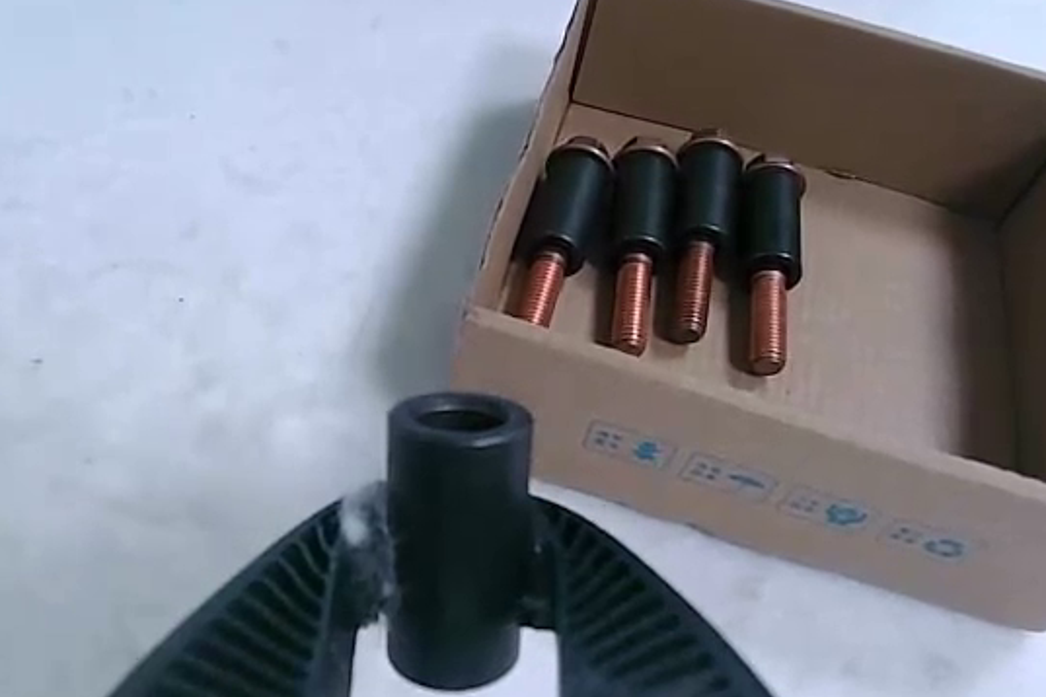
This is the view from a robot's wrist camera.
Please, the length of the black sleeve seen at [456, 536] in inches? 1.6 in
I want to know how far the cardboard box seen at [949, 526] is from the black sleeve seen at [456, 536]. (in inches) 4.4 in
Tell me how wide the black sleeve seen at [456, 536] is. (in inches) 0.8 in
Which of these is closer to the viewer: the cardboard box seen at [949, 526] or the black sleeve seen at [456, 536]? the black sleeve
